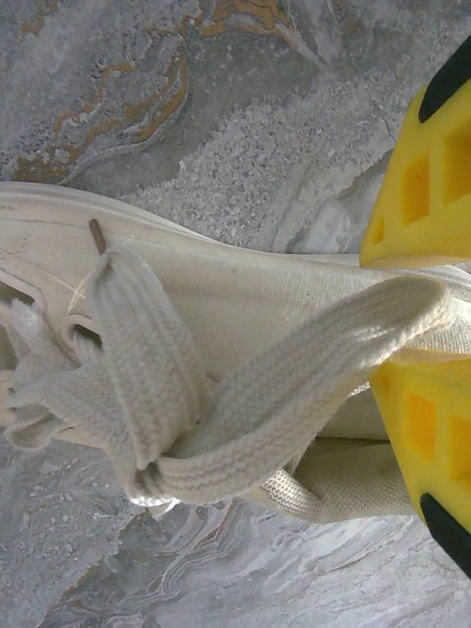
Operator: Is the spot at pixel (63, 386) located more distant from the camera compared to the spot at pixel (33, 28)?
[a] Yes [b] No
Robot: b
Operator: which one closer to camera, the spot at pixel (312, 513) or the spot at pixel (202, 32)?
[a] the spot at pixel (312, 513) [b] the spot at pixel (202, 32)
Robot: a
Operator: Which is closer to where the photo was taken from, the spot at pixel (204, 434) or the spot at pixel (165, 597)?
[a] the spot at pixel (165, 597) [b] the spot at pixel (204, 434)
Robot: b
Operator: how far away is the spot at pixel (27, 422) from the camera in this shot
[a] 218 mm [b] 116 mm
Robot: b
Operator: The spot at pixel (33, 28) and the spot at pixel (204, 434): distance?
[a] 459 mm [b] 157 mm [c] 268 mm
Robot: b
